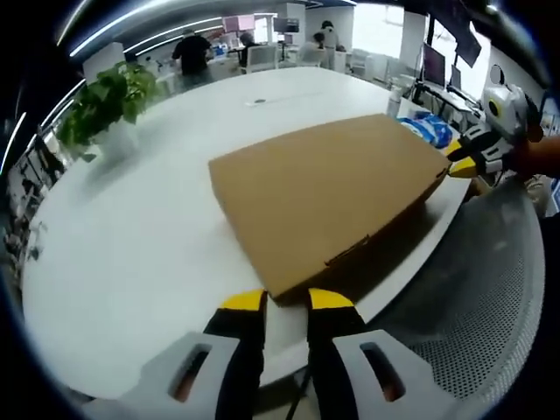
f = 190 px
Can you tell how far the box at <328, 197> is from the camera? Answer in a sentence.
The estimated depth of the box at <328, 197> from the camera is 0.147 m.

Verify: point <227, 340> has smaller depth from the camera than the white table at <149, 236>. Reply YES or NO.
YES

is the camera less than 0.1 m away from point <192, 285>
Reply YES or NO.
NO

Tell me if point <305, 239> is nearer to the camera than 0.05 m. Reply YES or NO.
NO

